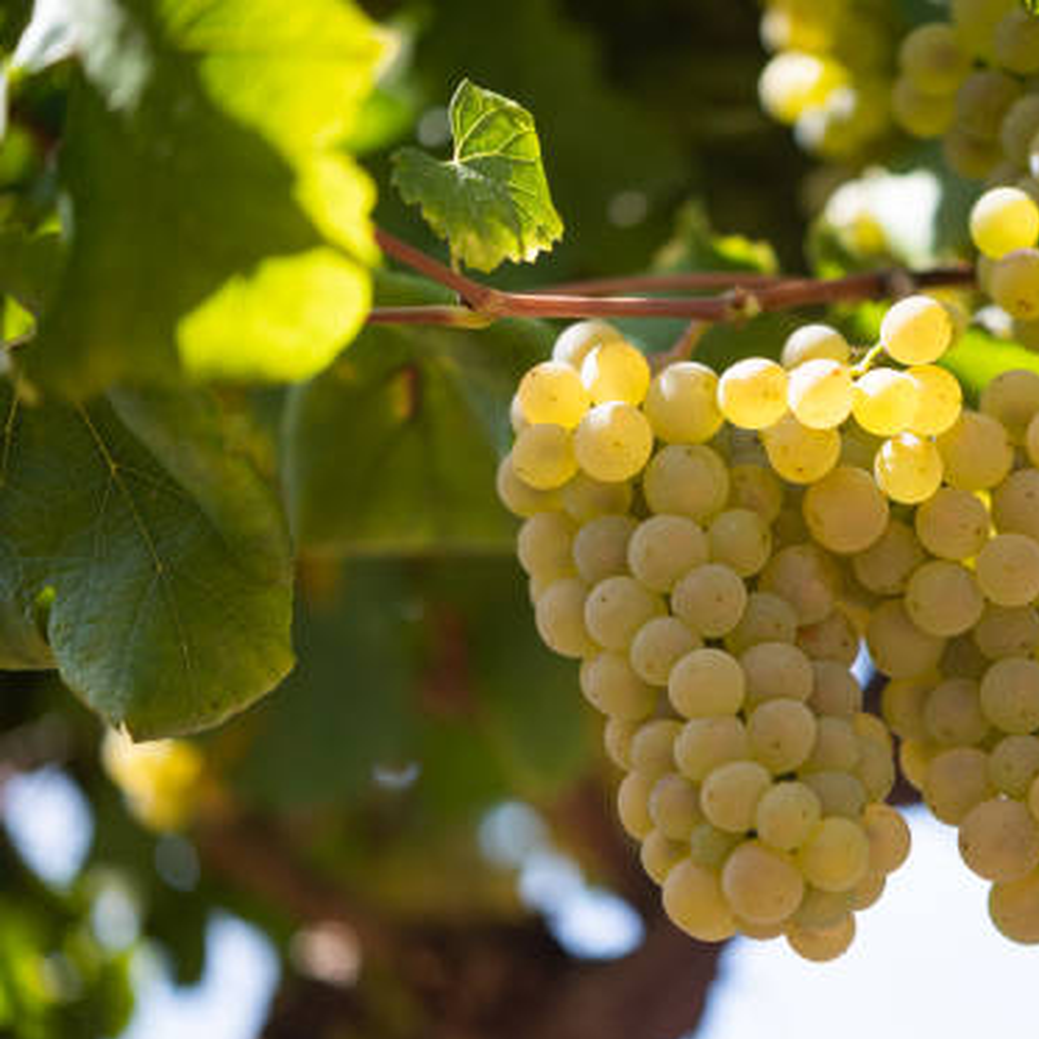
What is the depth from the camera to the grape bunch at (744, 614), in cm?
123.6
